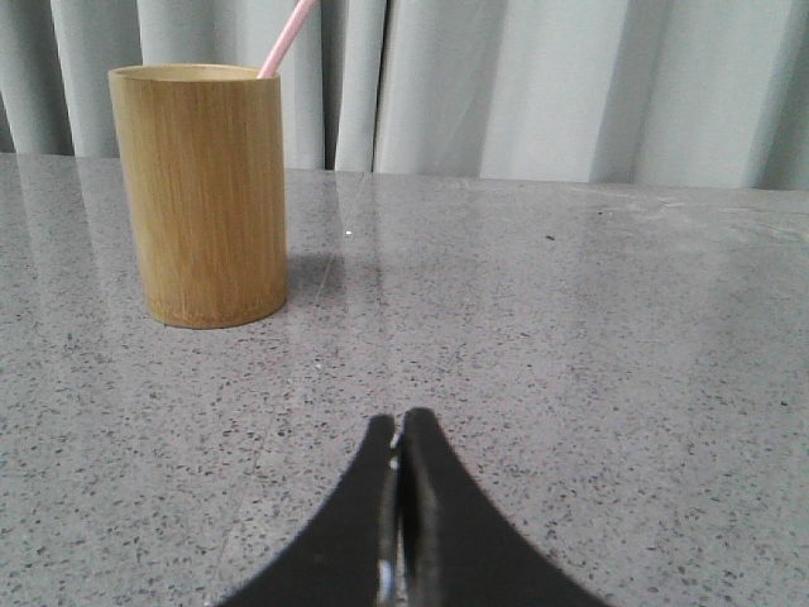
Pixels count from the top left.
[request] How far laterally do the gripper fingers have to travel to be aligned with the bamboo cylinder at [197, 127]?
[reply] 3.9 inches left
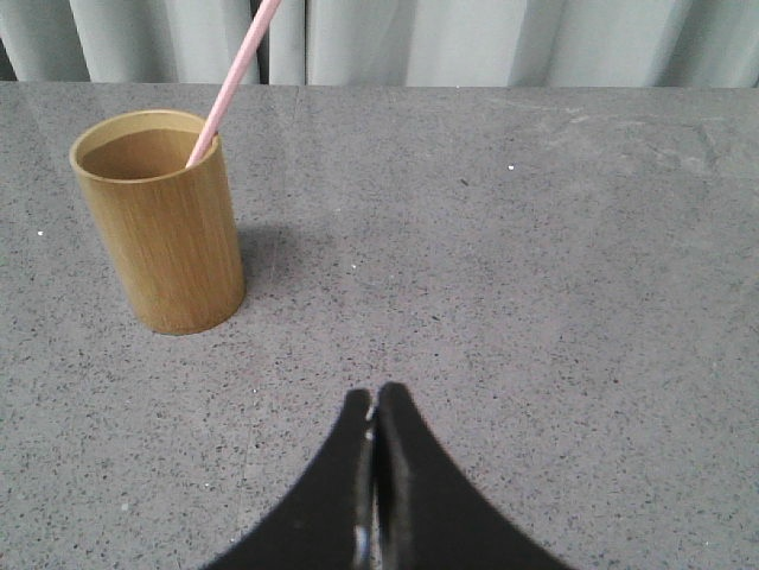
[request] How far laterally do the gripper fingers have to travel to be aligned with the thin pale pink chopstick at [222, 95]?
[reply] 3.6 inches left
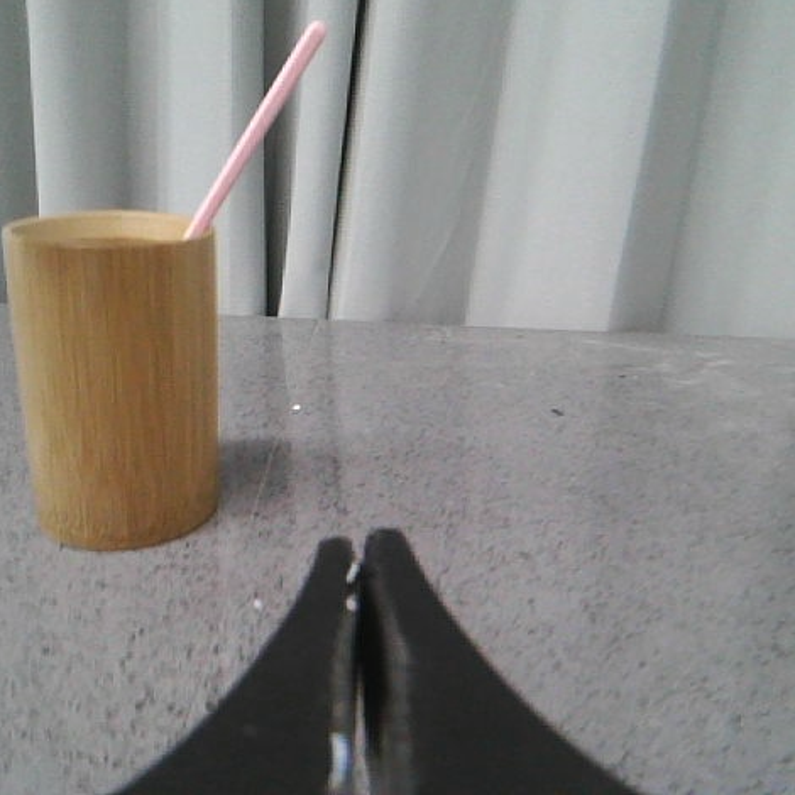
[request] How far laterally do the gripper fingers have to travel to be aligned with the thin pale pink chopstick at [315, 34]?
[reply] 0.9 inches left
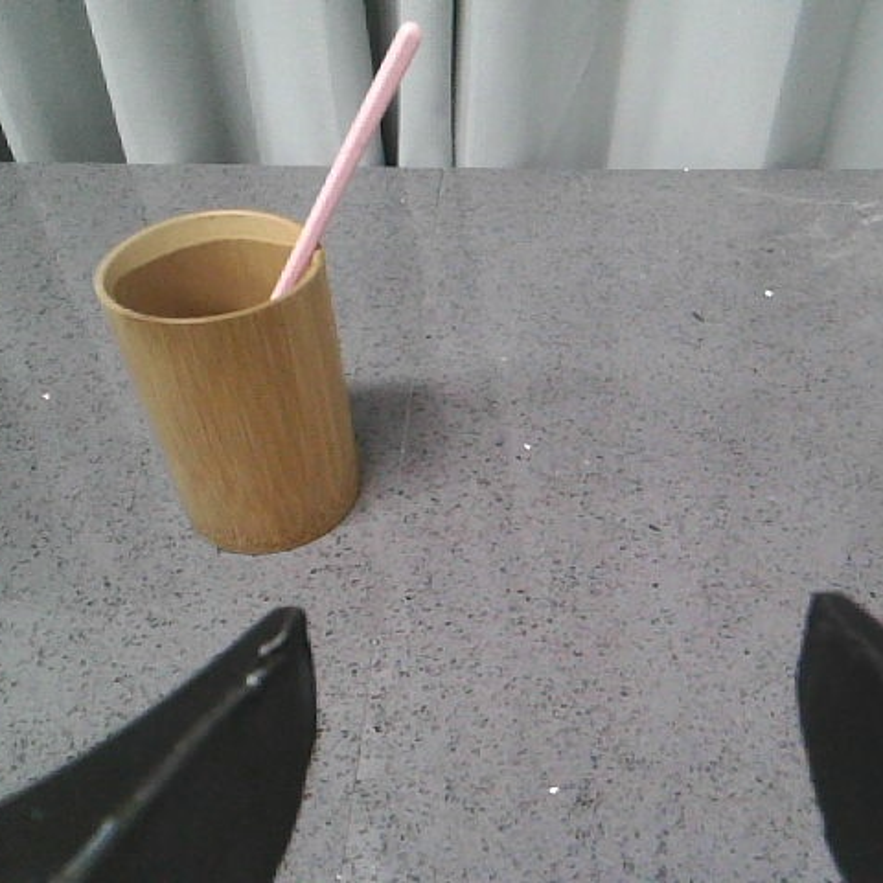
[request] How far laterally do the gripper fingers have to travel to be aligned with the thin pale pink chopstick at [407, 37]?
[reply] 2.2 inches left
